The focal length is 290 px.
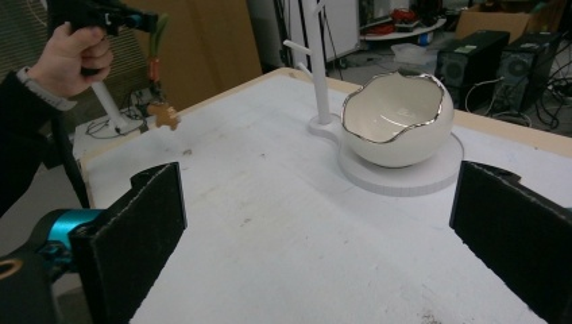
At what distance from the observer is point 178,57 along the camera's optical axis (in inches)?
72.45

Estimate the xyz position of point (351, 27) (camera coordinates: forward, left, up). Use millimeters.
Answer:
(2569, -585, 1190)

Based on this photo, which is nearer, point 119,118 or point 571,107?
point 571,107

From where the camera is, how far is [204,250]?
0.347m

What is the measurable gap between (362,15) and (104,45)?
9.976ft

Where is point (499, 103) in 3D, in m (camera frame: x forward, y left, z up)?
(1.505, -1.114, 0.308)

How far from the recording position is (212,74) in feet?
6.572

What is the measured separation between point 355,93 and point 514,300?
28.1 centimetres

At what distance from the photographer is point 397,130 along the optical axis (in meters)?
0.396

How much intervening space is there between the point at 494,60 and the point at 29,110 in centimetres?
190.0

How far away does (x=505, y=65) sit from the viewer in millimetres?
1420

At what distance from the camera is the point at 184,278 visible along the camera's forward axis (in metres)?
0.319

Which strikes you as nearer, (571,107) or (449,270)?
(449,270)

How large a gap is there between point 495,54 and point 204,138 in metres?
1.649

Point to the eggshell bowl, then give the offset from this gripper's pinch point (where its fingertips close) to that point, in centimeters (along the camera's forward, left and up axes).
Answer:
(397, 118), offset (28.7, -14.4, 6.9)

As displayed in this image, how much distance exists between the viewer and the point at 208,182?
1.501ft

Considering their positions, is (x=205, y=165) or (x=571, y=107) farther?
(x=571, y=107)

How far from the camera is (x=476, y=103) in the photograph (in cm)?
159.9
